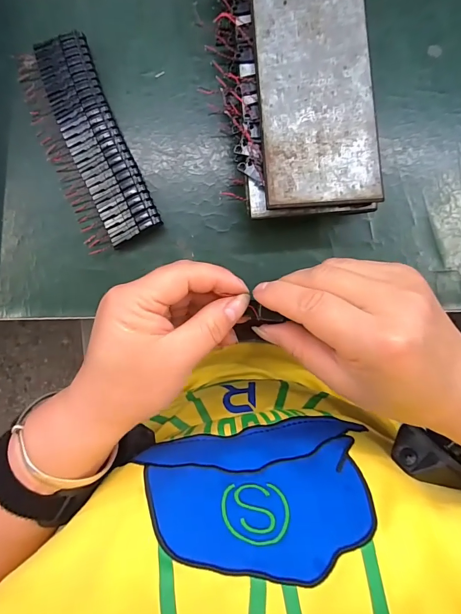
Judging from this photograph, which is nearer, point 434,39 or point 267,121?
point 267,121

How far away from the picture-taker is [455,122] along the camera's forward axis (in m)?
0.27

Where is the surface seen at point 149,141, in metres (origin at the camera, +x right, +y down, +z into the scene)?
(-0.060, -0.123, 0.257)

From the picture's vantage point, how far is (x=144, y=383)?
195mm

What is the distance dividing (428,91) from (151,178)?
0.707 feet

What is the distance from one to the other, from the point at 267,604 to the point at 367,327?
13.9cm

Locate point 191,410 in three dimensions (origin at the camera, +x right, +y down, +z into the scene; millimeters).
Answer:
(-34, 86, 320)

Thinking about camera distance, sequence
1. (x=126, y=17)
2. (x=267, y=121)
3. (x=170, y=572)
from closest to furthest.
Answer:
1. (x=170, y=572)
2. (x=267, y=121)
3. (x=126, y=17)

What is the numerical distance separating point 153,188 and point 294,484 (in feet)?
0.71

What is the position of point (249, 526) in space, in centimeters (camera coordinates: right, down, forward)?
(0.9, 11.8, 21.5)

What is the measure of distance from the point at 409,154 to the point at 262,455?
237mm

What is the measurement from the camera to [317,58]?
0.717 ft

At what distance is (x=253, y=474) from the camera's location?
9.35 inches

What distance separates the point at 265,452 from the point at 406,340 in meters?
0.12

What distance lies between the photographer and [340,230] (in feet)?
0.90

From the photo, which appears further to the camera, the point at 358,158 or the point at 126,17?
the point at 126,17

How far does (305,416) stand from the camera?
285 mm

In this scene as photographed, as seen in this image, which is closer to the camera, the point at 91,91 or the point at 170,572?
the point at 170,572

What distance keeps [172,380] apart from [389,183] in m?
0.21

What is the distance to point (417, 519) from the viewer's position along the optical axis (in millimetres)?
216

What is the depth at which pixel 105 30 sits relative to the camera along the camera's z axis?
253 millimetres

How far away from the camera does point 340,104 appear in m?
0.22

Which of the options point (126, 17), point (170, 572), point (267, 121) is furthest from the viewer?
point (126, 17)
